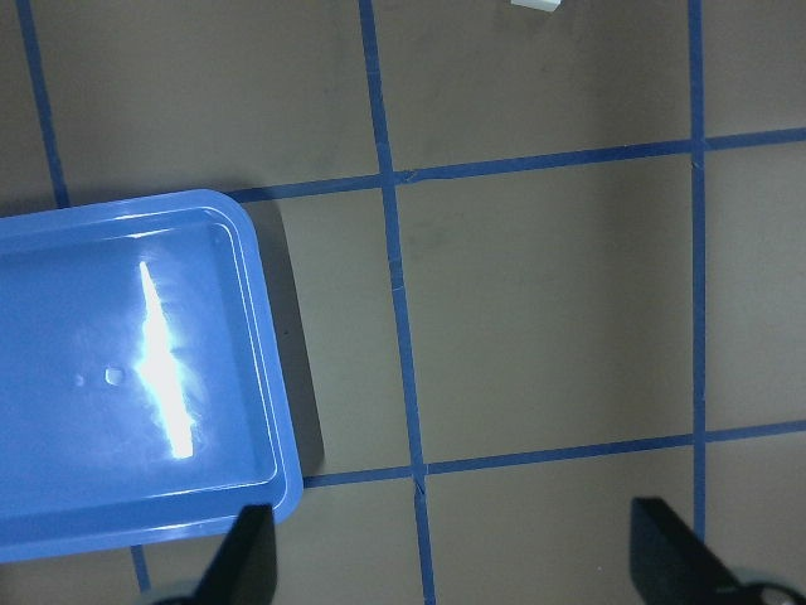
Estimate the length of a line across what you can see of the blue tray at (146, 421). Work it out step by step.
Physical size ≈ 26.3 cm
Edges: (108, 205), (153, 541)
Size in the image = sqrt((153 - 108)^2 + (541 - 205)^2) = 339 px
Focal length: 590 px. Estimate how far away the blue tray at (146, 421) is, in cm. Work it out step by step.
Distance from the camera = focal length * physical size / size in the image = 590 * 26.3 / 339 = 45.8 cm
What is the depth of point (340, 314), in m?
0.46
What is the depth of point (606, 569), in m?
0.51
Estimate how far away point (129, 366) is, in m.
0.47
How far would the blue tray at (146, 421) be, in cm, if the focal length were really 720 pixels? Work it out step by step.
Distance from the camera = focal length * physical size / size in the image = 720 * 26.3 / 339 = 55.9 cm
